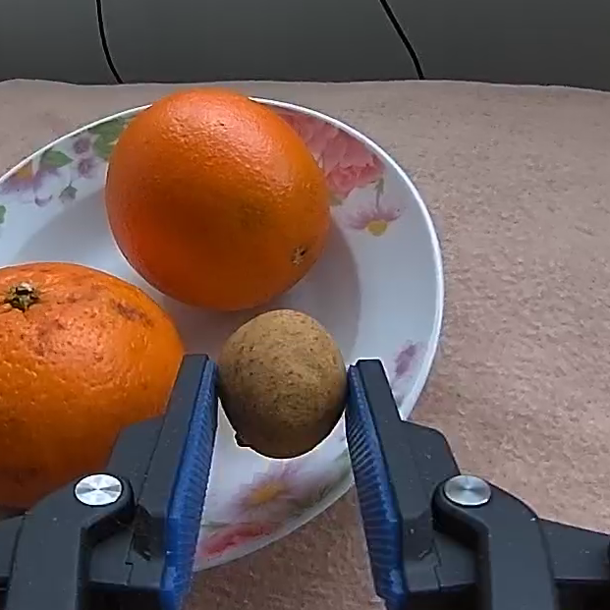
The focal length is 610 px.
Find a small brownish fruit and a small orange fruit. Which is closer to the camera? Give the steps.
Small brownish fruit: at (279, 366), depth ≈ 11.3 cm
Small orange fruit: at (219, 207), depth ≈ 15.9 cm
Comparison: 11.3 < 15.9
Closer to the camera: small brownish fruit
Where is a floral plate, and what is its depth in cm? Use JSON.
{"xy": [377, 287], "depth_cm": 17.4}
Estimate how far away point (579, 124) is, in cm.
23.8
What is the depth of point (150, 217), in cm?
16.7
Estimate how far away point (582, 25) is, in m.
0.354
